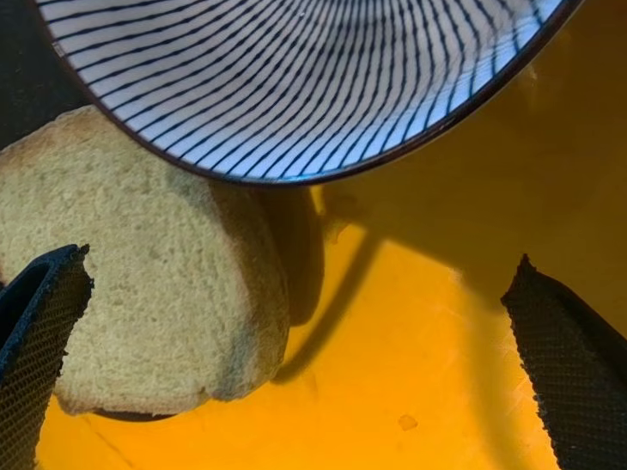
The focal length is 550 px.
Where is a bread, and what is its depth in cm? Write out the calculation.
Pixel: (139, 275)
Edges: (67, 112), (207, 400)
Size in pixels = √((207 - 67)² + (400 - 112)²) = 320 px
True size ≈ 9.8 cm
Depth = focal length · true size / size in pixels = 550 · 9.8 / 320 = 16.8 cm
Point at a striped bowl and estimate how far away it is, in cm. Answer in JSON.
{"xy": [293, 77], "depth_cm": 12.5}
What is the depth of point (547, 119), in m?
0.119
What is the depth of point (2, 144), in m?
0.201
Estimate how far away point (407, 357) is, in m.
0.162
